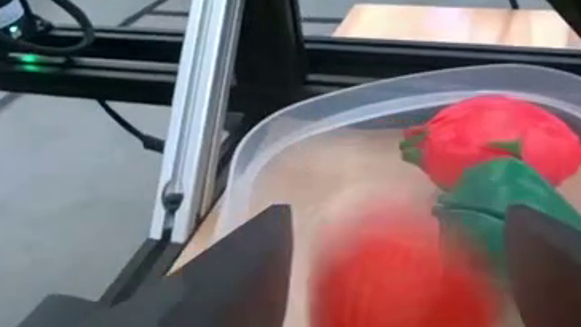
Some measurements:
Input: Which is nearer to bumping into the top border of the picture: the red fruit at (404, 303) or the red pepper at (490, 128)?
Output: the red pepper
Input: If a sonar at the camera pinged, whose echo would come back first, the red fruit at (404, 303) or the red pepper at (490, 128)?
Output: the red fruit
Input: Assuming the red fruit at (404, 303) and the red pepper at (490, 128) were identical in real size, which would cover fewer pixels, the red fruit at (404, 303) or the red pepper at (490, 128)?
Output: the red pepper
